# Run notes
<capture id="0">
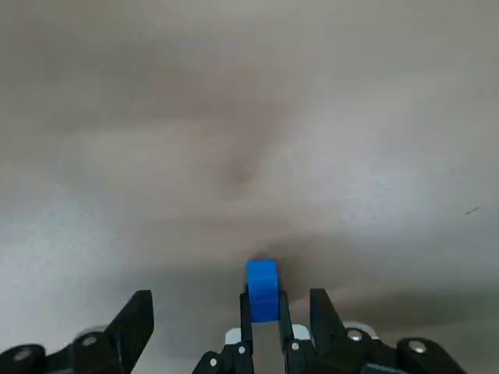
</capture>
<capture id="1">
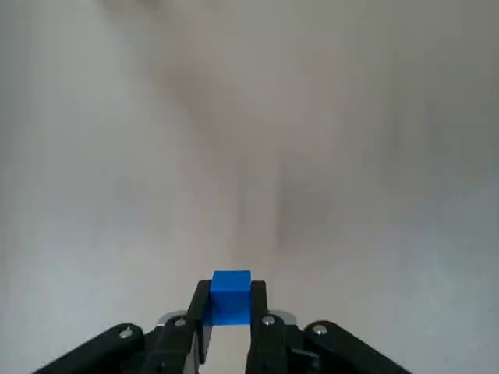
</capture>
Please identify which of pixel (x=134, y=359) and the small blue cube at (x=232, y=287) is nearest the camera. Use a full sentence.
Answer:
In this photo, of pixel (x=134, y=359) and the small blue cube at (x=232, y=287), the one closer to the camera is pixel (x=134, y=359).
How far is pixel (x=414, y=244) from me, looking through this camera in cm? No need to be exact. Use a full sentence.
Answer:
Along the camera's viewing axis, pixel (x=414, y=244) is 24 centimeters out.
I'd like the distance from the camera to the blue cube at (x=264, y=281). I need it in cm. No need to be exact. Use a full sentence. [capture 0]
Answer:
In camera coordinates, the blue cube at (x=264, y=281) has a depth of 19 centimeters.
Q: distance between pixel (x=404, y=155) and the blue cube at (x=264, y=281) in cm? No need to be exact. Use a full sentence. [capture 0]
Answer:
The 3D distance between pixel (x=404, y=155) and the blue cube at (x=264, y=281) comes to 12 centimeters.
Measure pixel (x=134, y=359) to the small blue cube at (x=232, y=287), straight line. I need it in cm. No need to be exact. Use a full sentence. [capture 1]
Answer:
A straight line from pixel (x=134, y=359) to the small blue cube at (x=232, y=287) would be 5 centimeters long.
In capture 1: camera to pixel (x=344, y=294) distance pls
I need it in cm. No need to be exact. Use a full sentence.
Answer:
In camera coordinates, pixel (x=344, y=294) has a depth of 24 centimeters.
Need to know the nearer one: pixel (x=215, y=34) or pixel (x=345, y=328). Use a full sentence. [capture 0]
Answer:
Pixel (x=215, y=34) and pixel (x=345, y=328) differ in depth, and the closer of them is pixel (x=345, y=328).
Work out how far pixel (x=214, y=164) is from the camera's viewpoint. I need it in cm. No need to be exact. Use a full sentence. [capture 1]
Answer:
The image puts pixel (x=214, y=164) at a depth of 24 centimeters.
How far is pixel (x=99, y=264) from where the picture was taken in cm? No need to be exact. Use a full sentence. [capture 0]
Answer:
The estimated depth of pixel (x=99, y=264) from the camera is 21 centimeters.
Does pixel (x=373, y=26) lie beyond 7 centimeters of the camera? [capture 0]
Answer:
Yes.
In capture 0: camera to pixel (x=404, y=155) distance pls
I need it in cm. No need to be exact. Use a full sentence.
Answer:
Relative to the camera, pixel (x=404, y=155) sits at a depth of 19 centimeters.
